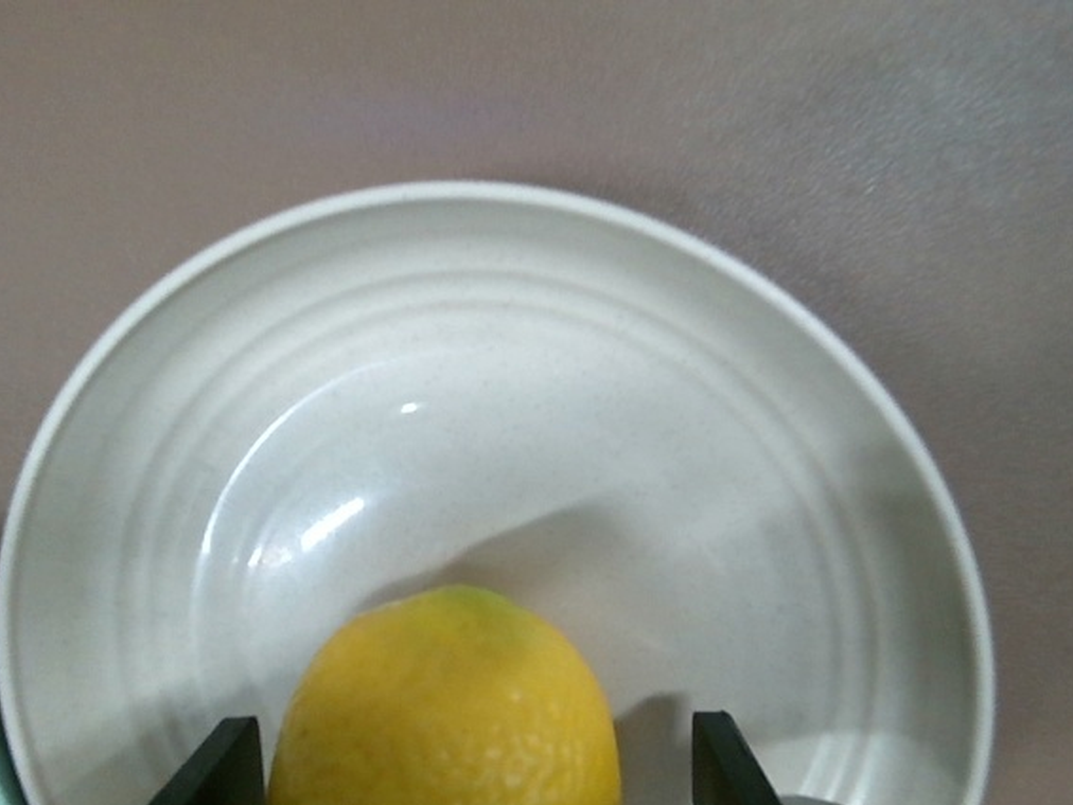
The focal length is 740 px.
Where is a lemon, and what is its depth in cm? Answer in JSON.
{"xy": [443, 771], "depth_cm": 11.3}
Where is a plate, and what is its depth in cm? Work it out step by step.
Pixel: (528, 393)
Edges: (21, 477), (980, 599)
Apparent size = √((980 - 21)² + (599 - 477)²) = 967 px
Real size ≈ 18.2 cm
Distance from the camera = focal length · real size / apparent size = 740 · 18.2 / 967 = 13.9 cm
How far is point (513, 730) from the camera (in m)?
0.117
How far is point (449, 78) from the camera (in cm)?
14.8
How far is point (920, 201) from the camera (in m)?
0.140
